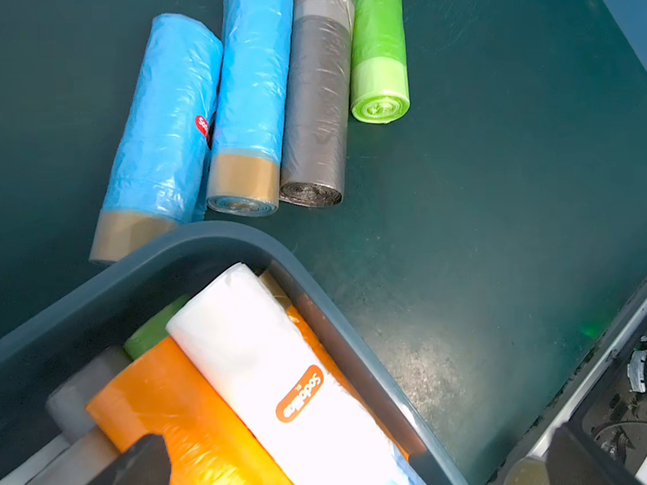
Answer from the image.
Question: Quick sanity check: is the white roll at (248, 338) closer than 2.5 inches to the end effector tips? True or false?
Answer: false

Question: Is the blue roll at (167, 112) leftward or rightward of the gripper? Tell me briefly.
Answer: Left.

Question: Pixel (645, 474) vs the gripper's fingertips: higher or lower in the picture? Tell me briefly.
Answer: Pixel (645, 474) is lower in the picture.

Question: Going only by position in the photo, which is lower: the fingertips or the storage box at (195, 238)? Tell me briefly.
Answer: In the photo, the fingertips appear lower than the storage box at (195, 238).

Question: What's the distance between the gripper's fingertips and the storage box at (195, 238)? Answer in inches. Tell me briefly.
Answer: 4.7 inches from the fingertips.

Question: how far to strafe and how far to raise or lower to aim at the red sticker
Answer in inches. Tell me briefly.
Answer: 3.7 inches left and 1.3 inches up in the gripper's frame.

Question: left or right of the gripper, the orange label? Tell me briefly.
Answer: Easy: left.

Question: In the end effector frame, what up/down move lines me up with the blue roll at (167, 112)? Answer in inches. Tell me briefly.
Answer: Around 1.6 inches up, I think.

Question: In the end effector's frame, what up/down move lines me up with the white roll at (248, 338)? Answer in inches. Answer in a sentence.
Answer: The TCP, moving up or down in the gripper frame to center on the white roll at (248, 338), needs to go 1.2 inches down.

